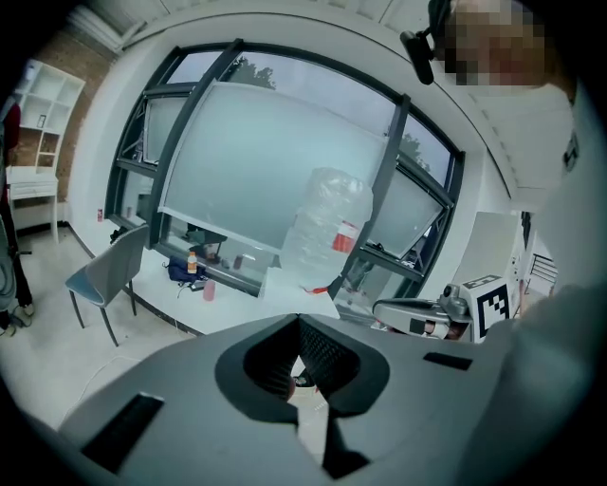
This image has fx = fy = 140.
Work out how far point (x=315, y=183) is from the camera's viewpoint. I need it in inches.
Roughly 18.2 in.
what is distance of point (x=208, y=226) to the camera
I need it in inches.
Around 40.9 in.
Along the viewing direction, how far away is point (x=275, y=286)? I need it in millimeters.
526 mm or so.
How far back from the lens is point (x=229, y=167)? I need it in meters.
Its depth is about 0.949 m.
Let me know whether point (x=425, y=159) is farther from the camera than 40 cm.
yes
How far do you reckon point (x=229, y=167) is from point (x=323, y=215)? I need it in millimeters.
Roughly 933 mm in a straight line.
